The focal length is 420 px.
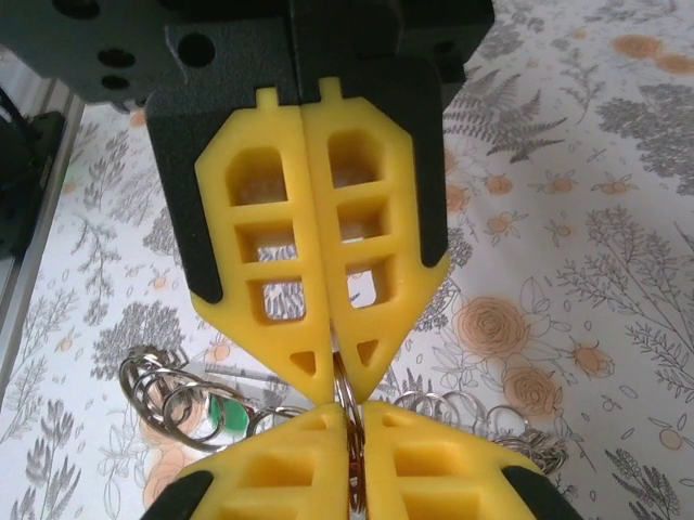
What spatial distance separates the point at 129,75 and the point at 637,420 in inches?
10.07

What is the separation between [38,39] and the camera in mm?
74

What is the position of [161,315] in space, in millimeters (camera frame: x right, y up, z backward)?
(-130, -38, -289)

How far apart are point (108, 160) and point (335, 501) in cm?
43.2

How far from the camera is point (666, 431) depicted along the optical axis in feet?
0.674

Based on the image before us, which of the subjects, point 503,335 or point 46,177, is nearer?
point 503,335

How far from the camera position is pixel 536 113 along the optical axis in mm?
353

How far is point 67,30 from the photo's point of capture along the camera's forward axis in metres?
0.073

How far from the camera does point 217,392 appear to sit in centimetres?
24.5

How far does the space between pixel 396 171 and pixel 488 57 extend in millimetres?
396

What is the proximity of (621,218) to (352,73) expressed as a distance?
0.275m

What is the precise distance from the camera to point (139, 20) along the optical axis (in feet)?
0.242

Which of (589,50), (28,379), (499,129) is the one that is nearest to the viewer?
(28,379)

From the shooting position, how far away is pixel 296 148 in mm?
75

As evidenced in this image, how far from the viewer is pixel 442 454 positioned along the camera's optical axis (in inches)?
2.80

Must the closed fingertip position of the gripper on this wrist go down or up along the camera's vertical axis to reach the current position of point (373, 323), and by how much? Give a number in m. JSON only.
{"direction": "up", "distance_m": 0.023}

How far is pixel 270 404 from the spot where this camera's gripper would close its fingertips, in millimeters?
163

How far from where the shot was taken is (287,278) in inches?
3.26

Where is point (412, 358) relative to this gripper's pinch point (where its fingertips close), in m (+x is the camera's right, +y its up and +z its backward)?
(0.035, -0.022, -0.153)

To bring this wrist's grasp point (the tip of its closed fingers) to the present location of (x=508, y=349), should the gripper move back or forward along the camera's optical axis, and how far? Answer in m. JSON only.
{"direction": "forward", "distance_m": 0.147}

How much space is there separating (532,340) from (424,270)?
18.5 centimetres

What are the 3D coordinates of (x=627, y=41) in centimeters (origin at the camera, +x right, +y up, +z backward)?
(26.0, 20.5, -39.3)

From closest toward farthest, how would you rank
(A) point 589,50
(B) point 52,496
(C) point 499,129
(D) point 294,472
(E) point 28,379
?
(D) point 294,472, (B) point 52,496, (E) point 28,379, (C) point 499,129, (A) point 589,50

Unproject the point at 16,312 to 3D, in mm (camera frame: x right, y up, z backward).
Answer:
(-247, -39, -310)

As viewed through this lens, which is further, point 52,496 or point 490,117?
point 490,117

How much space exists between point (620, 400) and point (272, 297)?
0.685 ft

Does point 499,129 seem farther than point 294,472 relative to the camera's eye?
Yes
